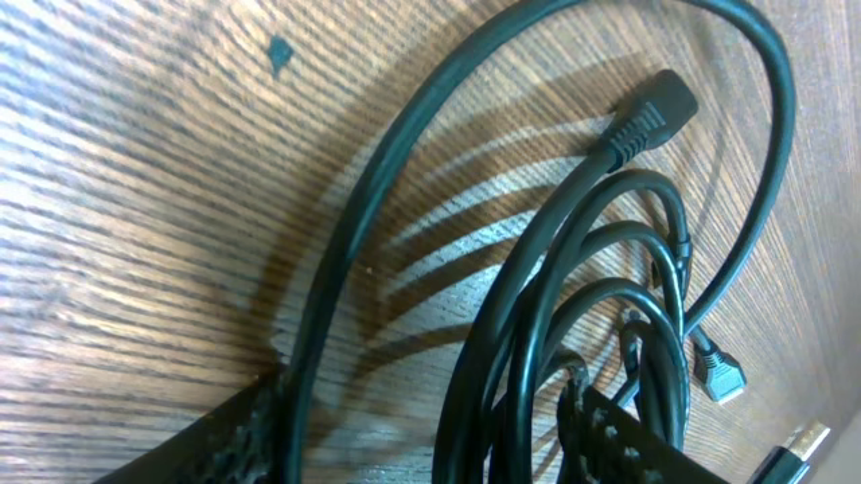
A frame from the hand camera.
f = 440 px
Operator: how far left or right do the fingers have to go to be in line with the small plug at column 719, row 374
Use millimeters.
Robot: 141 mm to the right.
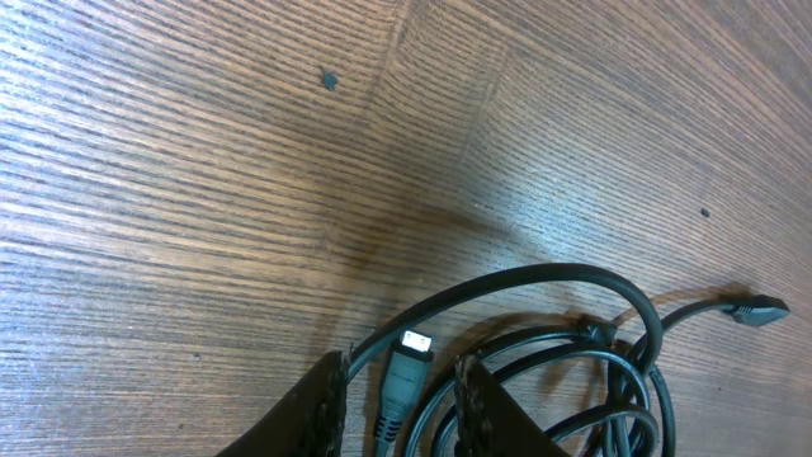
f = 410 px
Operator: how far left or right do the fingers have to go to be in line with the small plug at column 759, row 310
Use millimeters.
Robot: 206 mm to the right.
